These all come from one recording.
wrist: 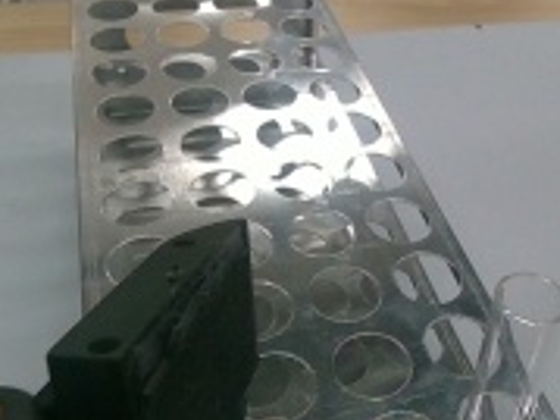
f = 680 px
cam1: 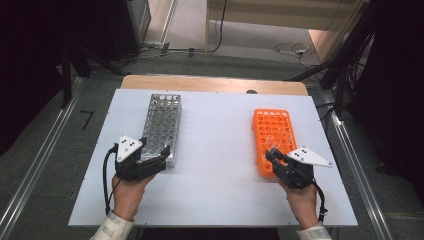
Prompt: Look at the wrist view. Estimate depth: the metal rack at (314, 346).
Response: 16.5 cm

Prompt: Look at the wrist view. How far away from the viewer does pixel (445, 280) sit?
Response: 18.0 cm

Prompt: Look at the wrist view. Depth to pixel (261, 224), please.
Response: 19.8 cm

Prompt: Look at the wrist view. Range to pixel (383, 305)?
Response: 17.4 cm

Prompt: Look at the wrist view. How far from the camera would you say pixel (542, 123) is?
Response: 36.2 cm

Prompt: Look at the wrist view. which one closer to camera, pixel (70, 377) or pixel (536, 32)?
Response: pixel (70, 377)

